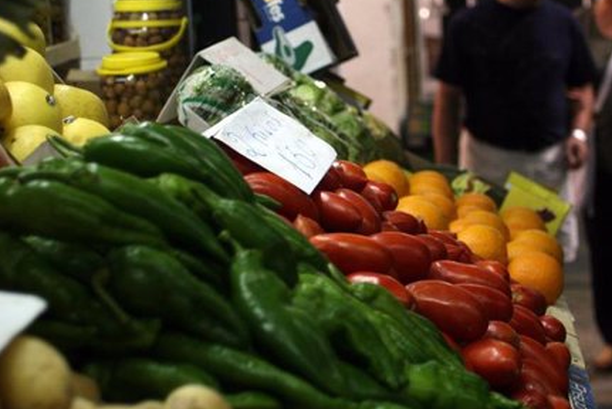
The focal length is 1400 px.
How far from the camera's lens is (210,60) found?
331 centimetres

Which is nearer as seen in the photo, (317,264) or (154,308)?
(154,308)

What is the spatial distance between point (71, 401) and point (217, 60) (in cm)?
204

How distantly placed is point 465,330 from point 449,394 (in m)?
0.51

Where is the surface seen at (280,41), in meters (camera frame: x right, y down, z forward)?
(-0.08, -0.50, 4.27)

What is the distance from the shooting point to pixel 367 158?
13.0 feet

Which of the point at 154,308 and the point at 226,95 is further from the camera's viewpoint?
the point at 226,95

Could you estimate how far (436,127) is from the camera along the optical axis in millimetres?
6113

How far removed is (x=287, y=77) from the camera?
3.82 m

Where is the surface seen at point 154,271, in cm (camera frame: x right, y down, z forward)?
(-17, 8, 161)

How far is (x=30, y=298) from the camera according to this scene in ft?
4.60

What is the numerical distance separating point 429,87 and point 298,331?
16.3 meters

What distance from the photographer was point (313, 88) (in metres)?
3.93

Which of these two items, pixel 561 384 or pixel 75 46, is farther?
pixel 75 46

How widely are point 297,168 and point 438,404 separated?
89cm

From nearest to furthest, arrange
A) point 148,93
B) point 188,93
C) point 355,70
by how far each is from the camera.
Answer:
point 188,93, point 148,93, point 355,70

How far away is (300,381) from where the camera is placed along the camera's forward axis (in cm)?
162

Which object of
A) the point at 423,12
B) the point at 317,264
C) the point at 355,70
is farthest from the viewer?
the point at 423,12

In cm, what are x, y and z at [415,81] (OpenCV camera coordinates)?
(113, -127, 1437)

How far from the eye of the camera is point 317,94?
391 cm

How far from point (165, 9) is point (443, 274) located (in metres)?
1.91

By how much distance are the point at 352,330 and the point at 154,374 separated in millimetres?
321

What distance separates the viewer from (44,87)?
308 cm
